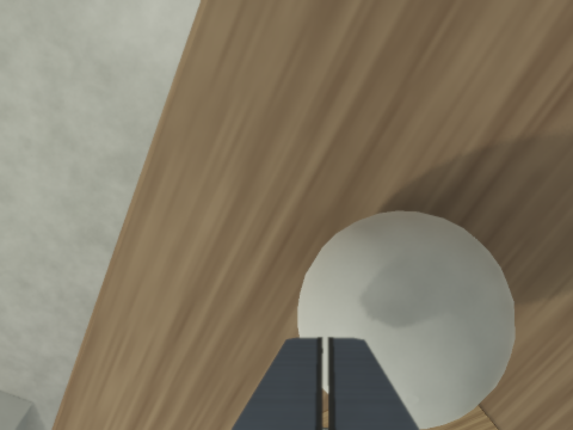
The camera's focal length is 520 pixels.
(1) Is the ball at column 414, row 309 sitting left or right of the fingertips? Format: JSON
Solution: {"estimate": "right"}
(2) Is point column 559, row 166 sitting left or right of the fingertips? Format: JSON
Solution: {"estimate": "right"}
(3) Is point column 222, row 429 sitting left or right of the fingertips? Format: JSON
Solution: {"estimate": "left"}
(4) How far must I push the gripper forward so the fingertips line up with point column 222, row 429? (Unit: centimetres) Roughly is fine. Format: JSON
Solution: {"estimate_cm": 6}
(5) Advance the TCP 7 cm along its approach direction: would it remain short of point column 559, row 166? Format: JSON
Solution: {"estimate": false}
